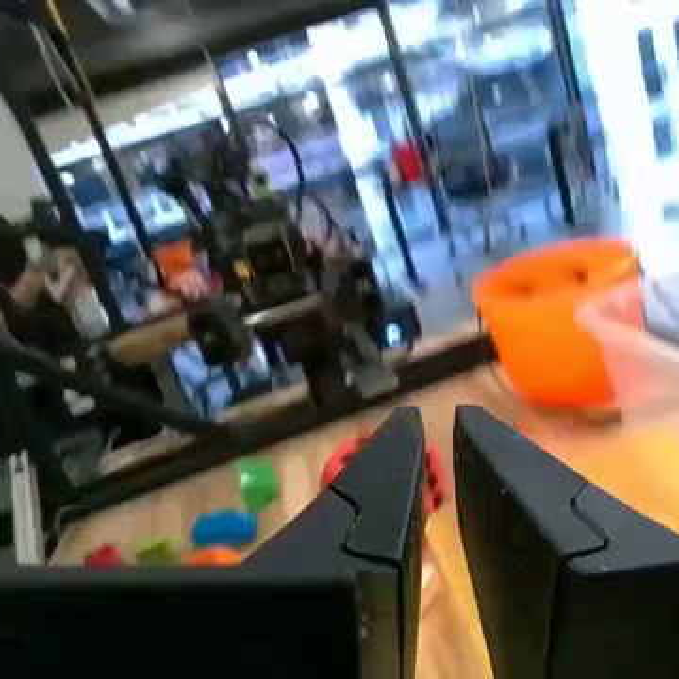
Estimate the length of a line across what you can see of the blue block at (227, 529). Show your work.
Actual size ≈ 6.0 cm
Edges: (193, 529), (255, 529)
Size in pixels = 255 - 193 = 62 px
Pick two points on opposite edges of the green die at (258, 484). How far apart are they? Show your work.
Actual size ≈ 5.4 cm
Edges: (250, 459), (265, 504)
Size in pixels = √((265 - 250)² + (504 - 459)²) = 47 px
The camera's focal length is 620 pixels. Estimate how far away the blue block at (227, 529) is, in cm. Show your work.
Distance from the camera = focal length · actual size / size in pixels = 620 · 6.0 / 62 = 60.0 cm
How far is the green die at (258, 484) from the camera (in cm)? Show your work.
Distance from the camera = focal length · actual size / size in pixels = 620 · 5.4 / 47 = 71.2 cm
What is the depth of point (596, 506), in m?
0.07
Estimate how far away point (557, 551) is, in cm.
6.1
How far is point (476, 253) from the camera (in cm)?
458.1
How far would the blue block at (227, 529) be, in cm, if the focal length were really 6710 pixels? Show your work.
Distance from the camera = focal length · actual size / size in pixels = 6710 · 6.0 / 62 = 649.4 cm
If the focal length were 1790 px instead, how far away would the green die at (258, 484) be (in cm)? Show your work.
Distance from the camera = focal length · actual size / size in pixels = 1790 · 5.4 / 47 = 205.7 cm
